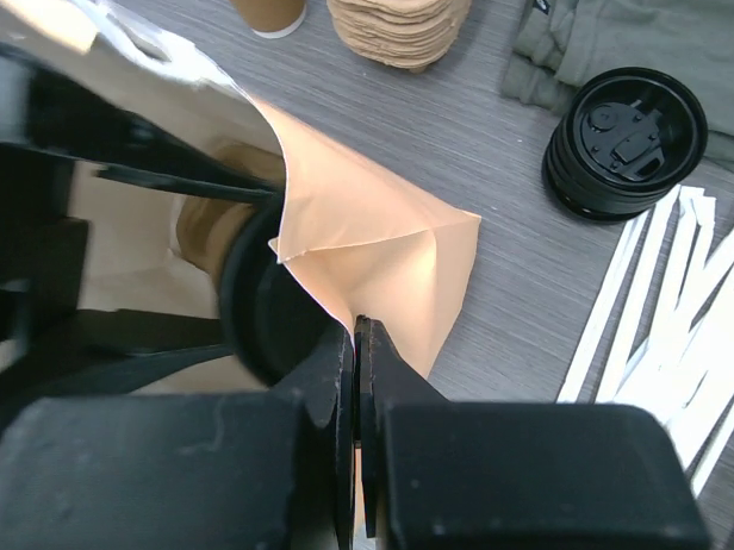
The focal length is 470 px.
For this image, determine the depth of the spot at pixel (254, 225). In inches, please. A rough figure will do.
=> 6 inches
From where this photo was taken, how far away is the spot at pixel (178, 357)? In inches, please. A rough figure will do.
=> 7 inches
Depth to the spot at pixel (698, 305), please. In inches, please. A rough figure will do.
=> 13 inches
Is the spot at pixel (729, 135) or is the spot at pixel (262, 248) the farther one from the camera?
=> The spot at pixel (729, 135)
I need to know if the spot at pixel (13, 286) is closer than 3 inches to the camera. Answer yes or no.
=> No
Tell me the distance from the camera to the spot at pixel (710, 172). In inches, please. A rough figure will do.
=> 14 inches
